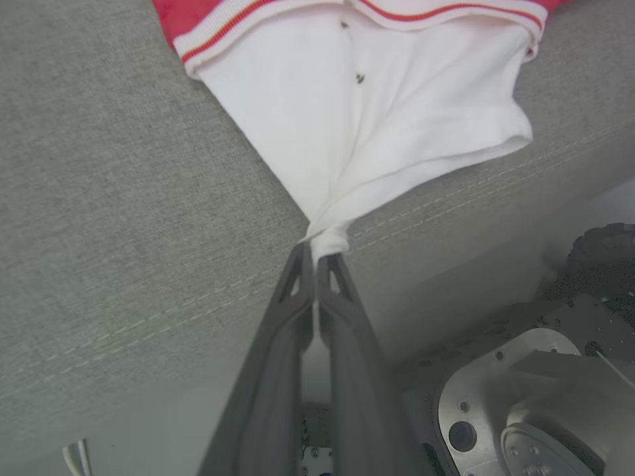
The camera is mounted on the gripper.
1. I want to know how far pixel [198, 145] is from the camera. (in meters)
0.137 meters
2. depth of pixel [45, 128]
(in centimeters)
12.9 centimeters
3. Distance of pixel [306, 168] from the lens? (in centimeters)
13.5 centimeters
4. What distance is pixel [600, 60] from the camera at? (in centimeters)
16.3 centimeters
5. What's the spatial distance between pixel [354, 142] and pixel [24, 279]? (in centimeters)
14.9 centimeters
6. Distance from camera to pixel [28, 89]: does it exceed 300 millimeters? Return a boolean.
False
